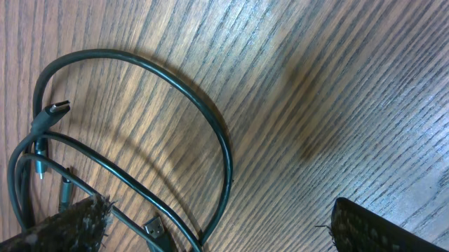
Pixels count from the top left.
<question>Robot, is the flat plug at (x=156, y=229) under 13cm from your finger tips?</question>
<answer>Yes.</answer>
